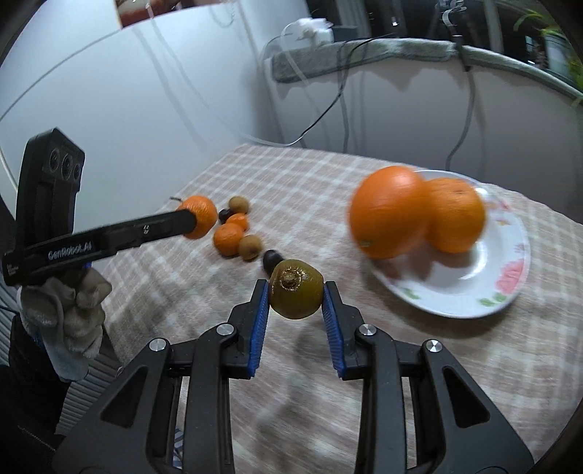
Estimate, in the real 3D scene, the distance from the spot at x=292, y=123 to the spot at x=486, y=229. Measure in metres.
In the real scene, the spot at x=292, y=123 and the spot at x=486, y=229 are separated by 0.539 m, point to point.
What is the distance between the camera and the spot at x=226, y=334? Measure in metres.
The depth of the spot at x=226, y=334 is 0.073 m.
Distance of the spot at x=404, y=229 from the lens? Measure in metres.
From the lens, the spot at x=404, y=229 is about 0.133 m away.
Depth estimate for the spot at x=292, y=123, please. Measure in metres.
The depth of the spot at x=292, y=123 is 0.572 m.
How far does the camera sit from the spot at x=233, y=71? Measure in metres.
Looking through the camera, the spot at x=233, y=71 is about 0.433 m away.
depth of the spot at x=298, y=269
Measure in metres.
The spot at x=298, y=269 appears at a camera distance of 0.111 m.
